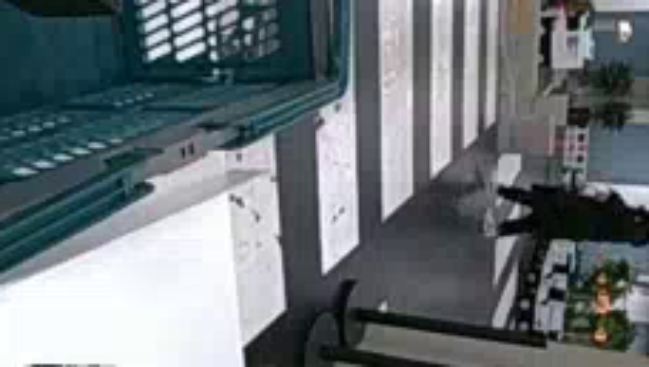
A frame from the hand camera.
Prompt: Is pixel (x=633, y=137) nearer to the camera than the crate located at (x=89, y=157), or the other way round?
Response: The crate located at (x=89, y=157)

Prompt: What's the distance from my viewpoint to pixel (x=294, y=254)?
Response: 2334 mm

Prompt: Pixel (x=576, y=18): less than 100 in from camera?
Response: Nope

